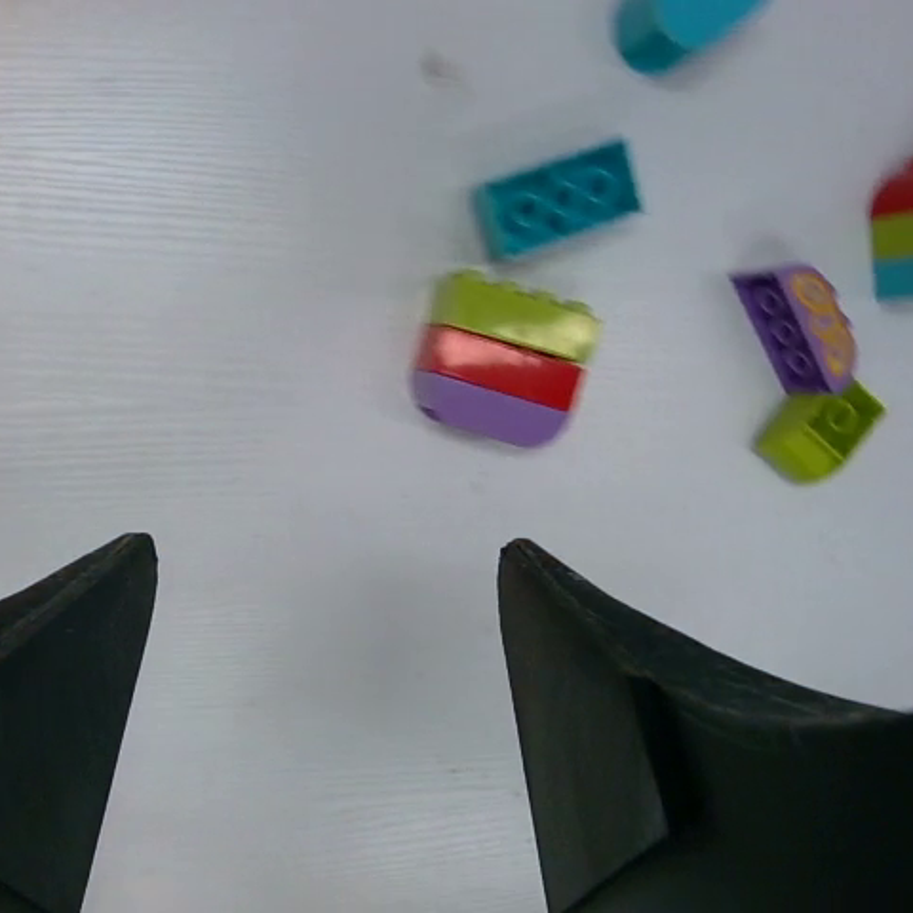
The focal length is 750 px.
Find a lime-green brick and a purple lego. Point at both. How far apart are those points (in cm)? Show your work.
Lime-green brick: at (815, 432), depth ≈ 33.4 cm
Purple lego: at (801, 324), depth ≈ 31.6 cm
Gap across the image ≈ 4.9 cm
Depth gap = 33.4 − 31.6 = 1.8 cm
Total distance = √(gap across the image² + depth gap²) = √(4.9² + 1.8²) = 5.2 cm
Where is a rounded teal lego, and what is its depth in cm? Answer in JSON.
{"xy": [657, 33], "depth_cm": 29.1}
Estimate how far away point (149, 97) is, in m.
0.29
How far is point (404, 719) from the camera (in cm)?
34.9
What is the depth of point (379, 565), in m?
0.34
